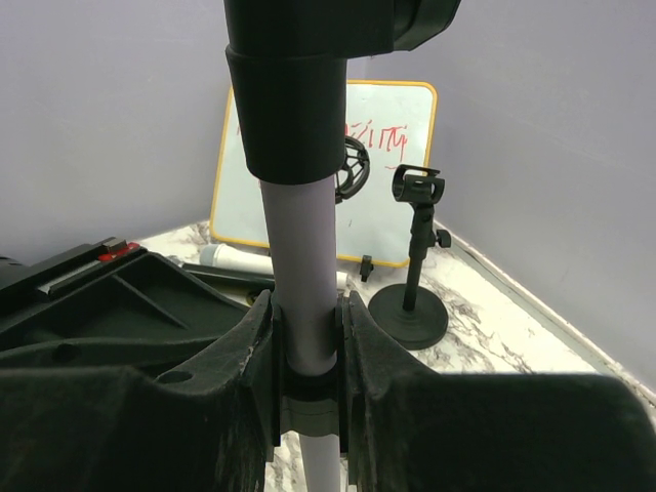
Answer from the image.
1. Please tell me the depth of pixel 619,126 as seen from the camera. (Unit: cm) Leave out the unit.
41.7
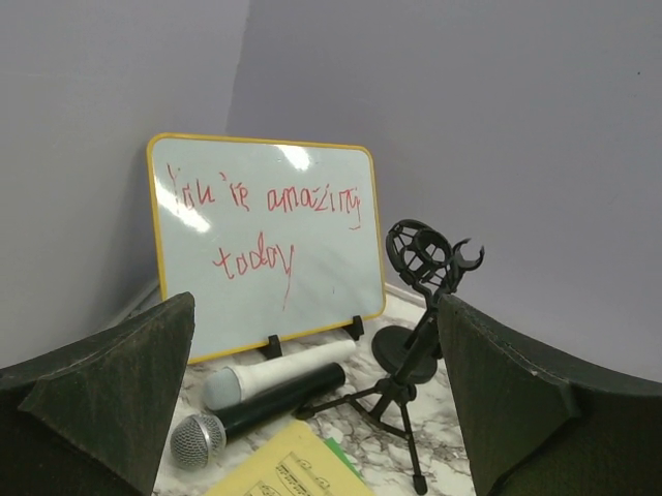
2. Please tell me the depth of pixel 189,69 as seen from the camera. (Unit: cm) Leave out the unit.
51.9
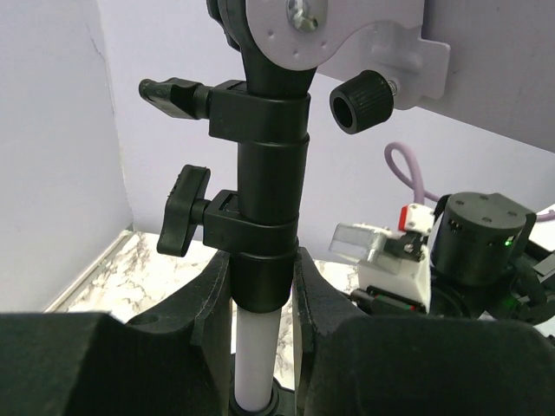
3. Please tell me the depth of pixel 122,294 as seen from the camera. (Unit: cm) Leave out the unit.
64.8
